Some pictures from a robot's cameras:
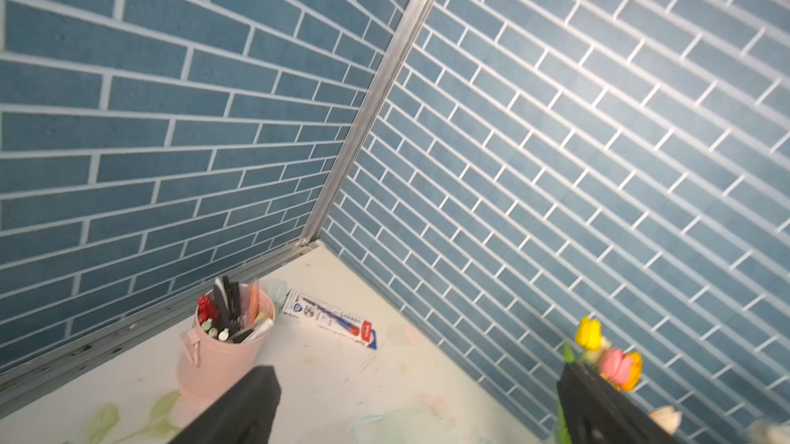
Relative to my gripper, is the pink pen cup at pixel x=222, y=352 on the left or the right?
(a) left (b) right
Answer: a
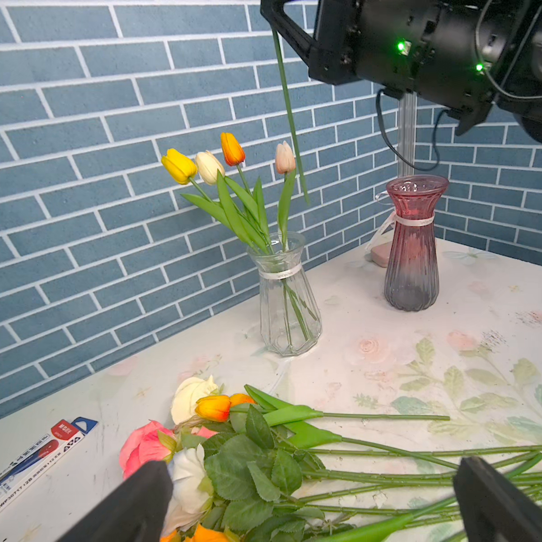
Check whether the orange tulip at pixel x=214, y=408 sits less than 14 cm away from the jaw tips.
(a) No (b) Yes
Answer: a
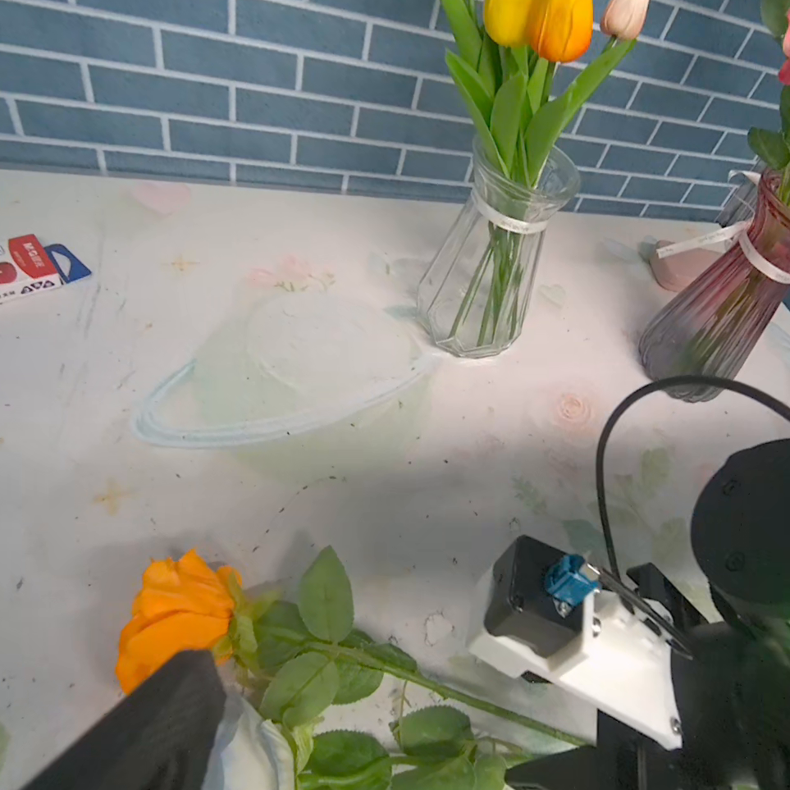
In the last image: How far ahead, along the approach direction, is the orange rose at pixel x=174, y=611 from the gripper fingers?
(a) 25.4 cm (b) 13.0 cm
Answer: b
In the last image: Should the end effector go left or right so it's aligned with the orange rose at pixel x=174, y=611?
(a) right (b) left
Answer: b
